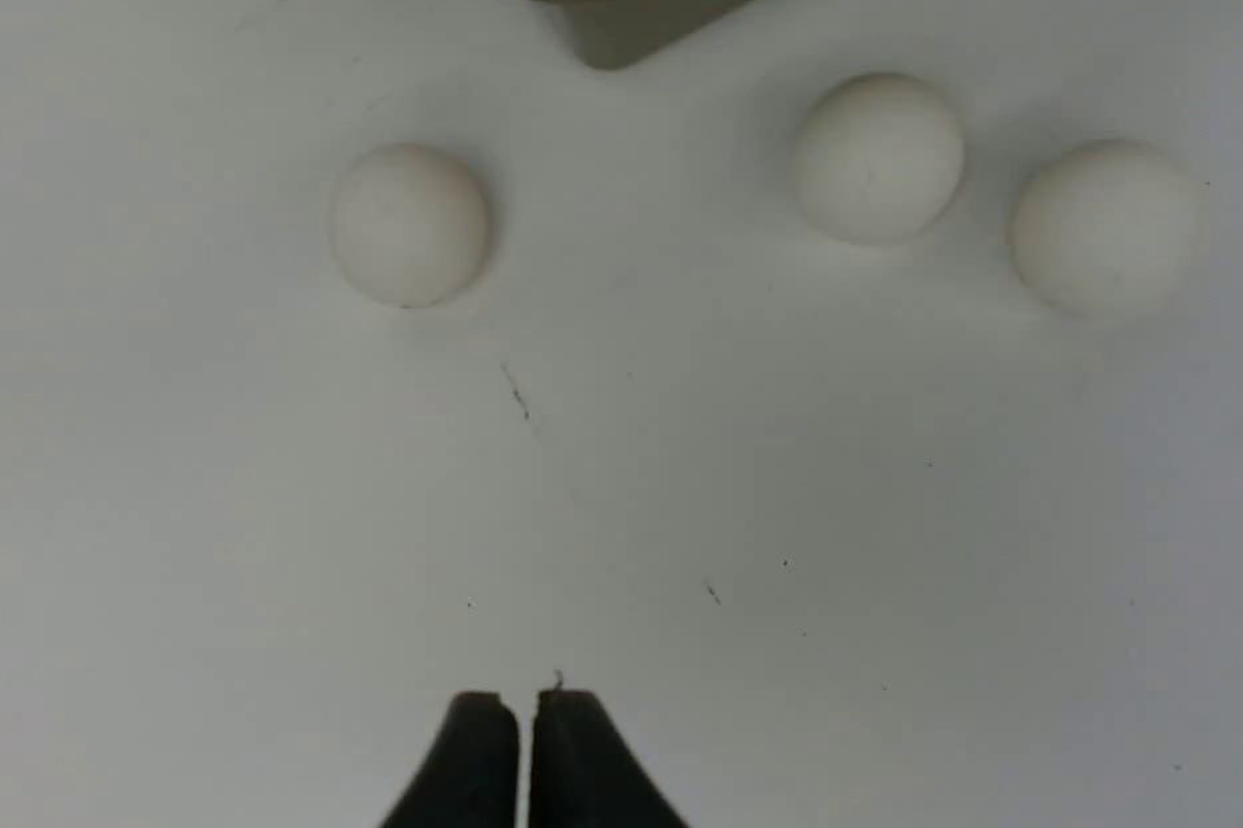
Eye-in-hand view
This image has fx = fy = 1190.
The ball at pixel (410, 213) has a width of 3.9 cm.
